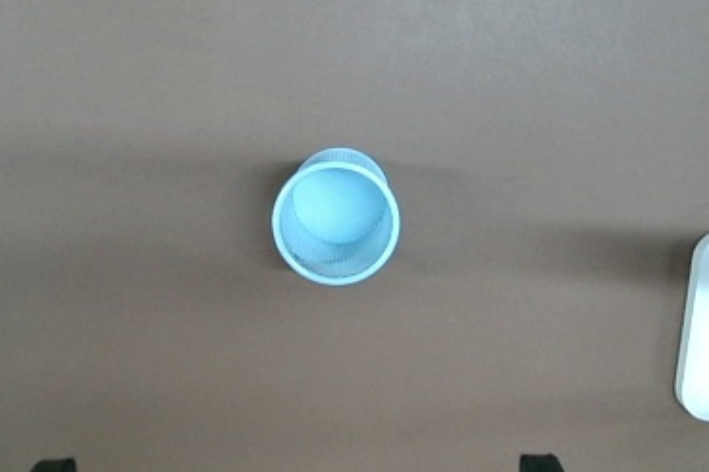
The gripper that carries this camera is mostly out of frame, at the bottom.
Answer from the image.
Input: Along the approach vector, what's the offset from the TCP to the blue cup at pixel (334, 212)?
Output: I'd say 44.5 cm.
